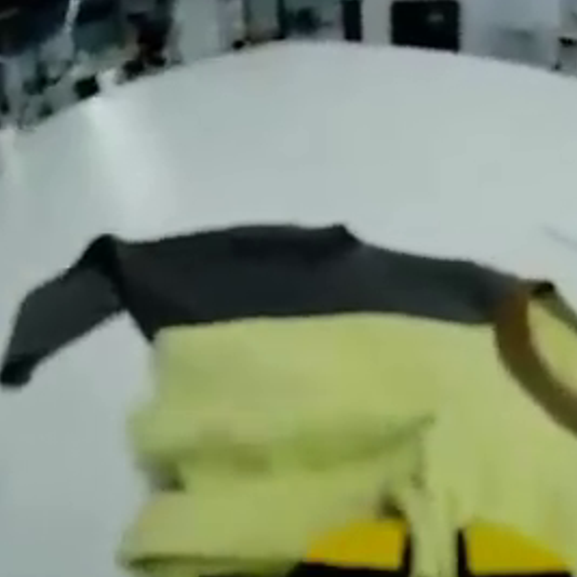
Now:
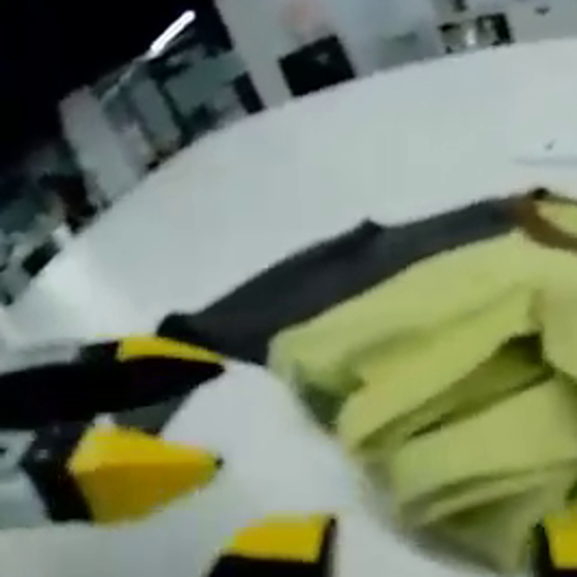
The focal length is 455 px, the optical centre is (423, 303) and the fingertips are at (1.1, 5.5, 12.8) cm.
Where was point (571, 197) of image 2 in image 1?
[575, 313]
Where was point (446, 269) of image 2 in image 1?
[382, 338]
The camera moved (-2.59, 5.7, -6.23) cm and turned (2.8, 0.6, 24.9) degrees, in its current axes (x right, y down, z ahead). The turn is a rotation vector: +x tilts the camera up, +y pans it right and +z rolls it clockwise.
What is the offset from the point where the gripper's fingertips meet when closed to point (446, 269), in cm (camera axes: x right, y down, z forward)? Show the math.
Same point in image 1: (382, 338)
Lens distortion: small
Corrected for the turn = (382, 338) rotated by (-2.8, -0.6, -24.9) degrees = (401, 375)
Shift in y = 375 − 269 = 106 px
Pixels from centre = 375 − 303 = 72 px
Depth = (focal length × move down − pixels from centre × move ahead) / shift = (455 × 5.7 − 72 × (-6.23)) / 106 = (2593.5 − (-448.56)) / 106 = 3042.06 / 106 = 28.7 cm
Right of the camera = (x − centre x) × depth / focal length = (446 − 423) × 28.7 / 455 = 1.5 cm
Down from the camera = (y − centre y) × depth / focal length = (269 − 303) × 28.7 / 455 = -2.1 cm
Offset = (right, down, depth) − fingertips = (1.5, -2.1, 28.7) − (1.1, 5.5, 12.8) = (0.4, -7.6, 15.9) cm
Between the fingers? no
